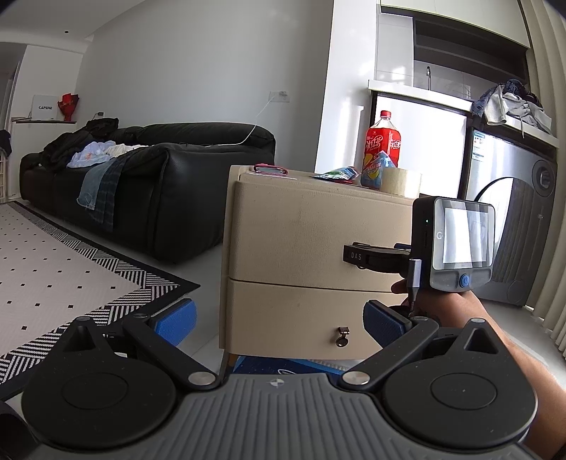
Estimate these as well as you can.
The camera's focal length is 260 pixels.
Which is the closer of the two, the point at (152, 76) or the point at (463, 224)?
the point at (463, 224)

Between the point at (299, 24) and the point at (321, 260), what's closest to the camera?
the point at (321, 260)

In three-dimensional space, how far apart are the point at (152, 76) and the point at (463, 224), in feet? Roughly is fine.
10 ft

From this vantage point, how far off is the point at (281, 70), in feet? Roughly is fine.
6 ft

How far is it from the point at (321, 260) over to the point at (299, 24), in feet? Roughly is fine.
7 ft

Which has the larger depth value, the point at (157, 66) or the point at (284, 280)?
the point at (157, 66)

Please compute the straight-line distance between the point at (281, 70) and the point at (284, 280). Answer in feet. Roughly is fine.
6 ft

